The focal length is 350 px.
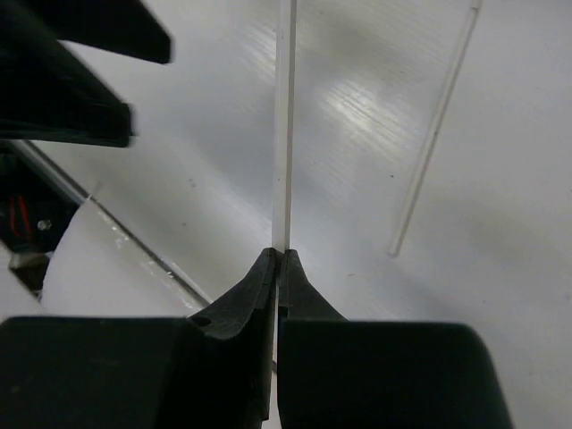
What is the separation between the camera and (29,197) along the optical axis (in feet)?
1.237

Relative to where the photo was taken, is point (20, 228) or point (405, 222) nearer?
point (405, 222)

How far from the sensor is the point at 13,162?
37.2 centimetres

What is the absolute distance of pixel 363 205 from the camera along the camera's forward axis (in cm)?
27.8

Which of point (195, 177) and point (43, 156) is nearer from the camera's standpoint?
point (195, 177)

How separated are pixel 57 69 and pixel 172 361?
0.321 ft

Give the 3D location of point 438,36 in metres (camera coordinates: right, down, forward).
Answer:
(0.103, -0.126, 0.248)

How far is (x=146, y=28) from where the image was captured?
0.160 meters

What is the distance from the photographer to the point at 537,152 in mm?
237

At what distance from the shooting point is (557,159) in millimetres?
234

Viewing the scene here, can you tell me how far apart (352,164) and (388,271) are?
0.293 feet

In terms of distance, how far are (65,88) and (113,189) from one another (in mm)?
281

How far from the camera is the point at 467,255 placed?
0.847 feet

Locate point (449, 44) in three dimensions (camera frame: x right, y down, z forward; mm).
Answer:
(110, -119, 247)

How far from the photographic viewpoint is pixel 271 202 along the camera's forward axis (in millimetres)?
302

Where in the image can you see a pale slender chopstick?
(285,134)

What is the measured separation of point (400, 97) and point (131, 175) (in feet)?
0.847
